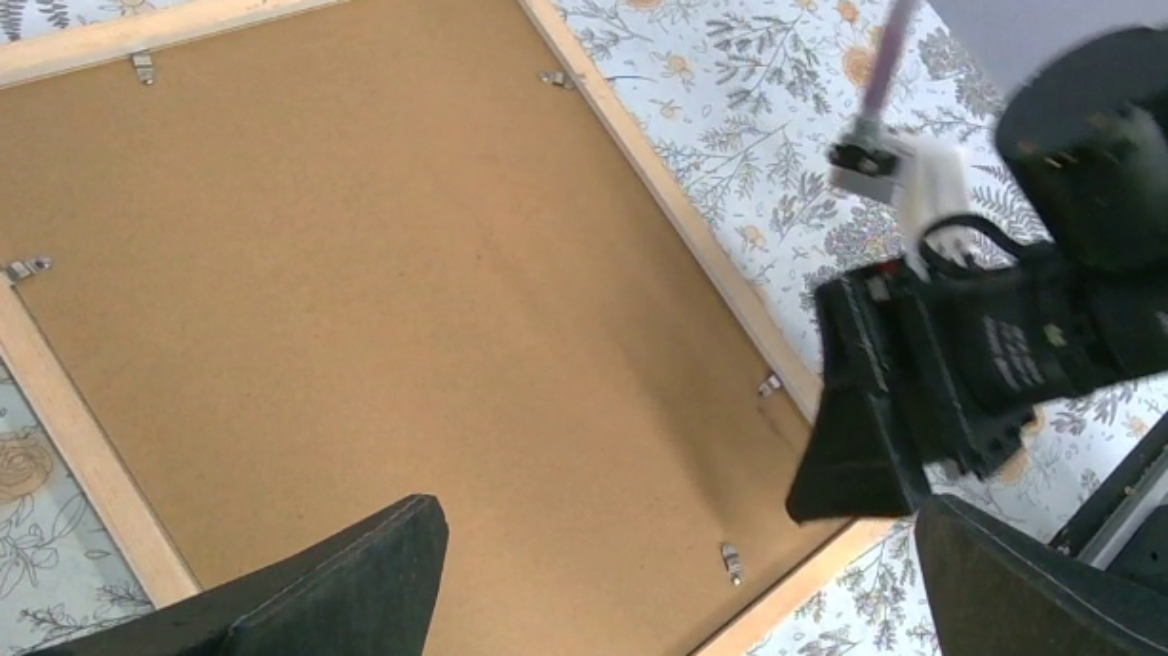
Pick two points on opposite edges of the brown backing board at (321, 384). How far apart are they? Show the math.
Actual span ≈ 30.7 cm
Edges: (151, 500), (634, 173)
Span in pixels = √((634 − 151)² + (500 − 173)²) = 583 px
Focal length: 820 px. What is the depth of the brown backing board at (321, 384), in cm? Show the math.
Distance = focal length × actual span / span in pixels = 820 × 30.7 / 583 = 43.2 cm
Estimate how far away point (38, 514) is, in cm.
34.0
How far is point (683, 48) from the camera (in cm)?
55.5
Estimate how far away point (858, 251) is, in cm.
55.5
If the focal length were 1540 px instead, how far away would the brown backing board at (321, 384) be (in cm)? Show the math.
Distance = focal length × actual span / span in pixels = 1540 × 30.7 / 583 = 81.1 cm
